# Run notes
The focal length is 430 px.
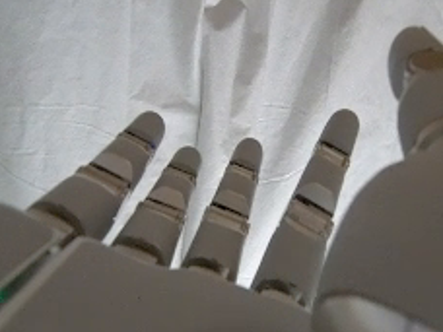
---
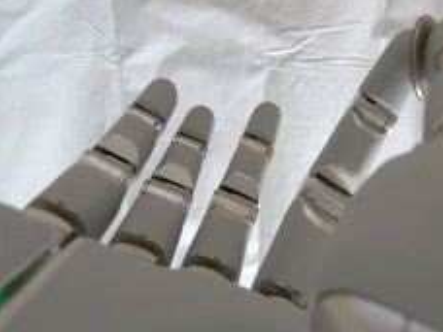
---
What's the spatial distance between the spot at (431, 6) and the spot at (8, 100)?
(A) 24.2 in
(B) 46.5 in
A
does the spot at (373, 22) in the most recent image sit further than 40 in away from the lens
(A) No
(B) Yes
A
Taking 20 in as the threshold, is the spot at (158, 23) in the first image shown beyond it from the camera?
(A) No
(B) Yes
B
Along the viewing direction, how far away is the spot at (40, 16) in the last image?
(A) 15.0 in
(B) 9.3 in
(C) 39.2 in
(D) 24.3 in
D
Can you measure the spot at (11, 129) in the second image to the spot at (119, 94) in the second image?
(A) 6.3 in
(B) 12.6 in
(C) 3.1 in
A
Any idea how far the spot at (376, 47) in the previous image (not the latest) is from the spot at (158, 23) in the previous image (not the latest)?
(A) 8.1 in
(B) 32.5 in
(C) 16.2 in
C
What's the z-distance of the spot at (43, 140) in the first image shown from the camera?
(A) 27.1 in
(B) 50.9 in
A
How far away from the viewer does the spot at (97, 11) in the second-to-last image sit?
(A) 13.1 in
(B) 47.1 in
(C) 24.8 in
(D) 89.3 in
C
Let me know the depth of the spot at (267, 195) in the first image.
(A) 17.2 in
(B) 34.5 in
B
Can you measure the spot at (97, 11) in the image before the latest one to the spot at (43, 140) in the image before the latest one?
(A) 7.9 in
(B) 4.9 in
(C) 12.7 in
A
